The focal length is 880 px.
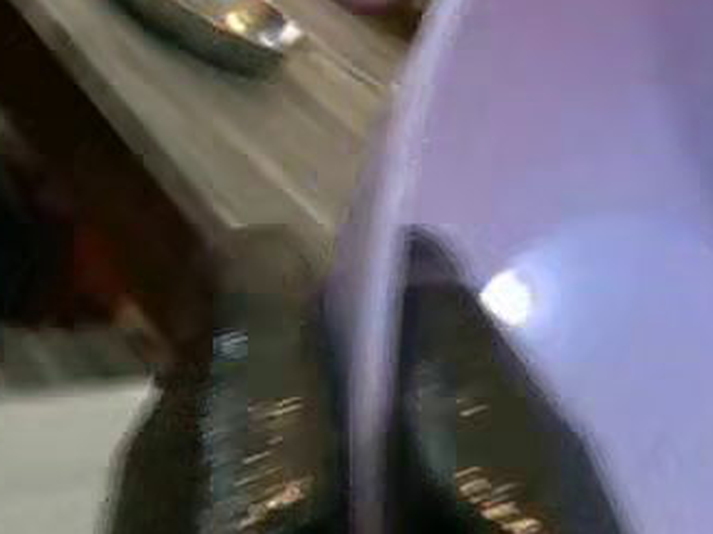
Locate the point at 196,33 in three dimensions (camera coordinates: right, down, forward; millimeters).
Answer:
(-95, -139, 511)

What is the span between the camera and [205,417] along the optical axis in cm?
6.2

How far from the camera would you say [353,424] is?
2.60 inches

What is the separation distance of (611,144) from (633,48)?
0.014 m

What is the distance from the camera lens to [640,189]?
13.4cm

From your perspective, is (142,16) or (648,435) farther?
(142,16)

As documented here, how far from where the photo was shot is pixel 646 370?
0.133 m

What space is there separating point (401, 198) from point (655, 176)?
77mm

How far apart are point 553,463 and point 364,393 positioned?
0.047 ft

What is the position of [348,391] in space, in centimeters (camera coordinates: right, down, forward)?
(-0.1, 0.9, 6.7)

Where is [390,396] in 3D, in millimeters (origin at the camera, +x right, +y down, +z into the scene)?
(2, 10, 67)

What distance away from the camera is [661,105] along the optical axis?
0.130 m

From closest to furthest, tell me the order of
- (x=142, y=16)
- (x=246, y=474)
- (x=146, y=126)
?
(x=246, y=474)
(x=146, y=126)
(x=142, y=16)

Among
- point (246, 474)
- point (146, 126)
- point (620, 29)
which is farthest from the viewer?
point (146, 126)

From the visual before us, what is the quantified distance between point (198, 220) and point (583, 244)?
0.918 ft

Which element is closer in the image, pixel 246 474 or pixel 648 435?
pixel 246 474

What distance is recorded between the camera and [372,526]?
66mm

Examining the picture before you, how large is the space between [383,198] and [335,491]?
0.075 ft

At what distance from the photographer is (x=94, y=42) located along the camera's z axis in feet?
1.490

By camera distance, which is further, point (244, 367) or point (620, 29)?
point (620, 29)

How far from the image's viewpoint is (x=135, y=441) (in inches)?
2.56

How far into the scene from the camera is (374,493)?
0.216 feet
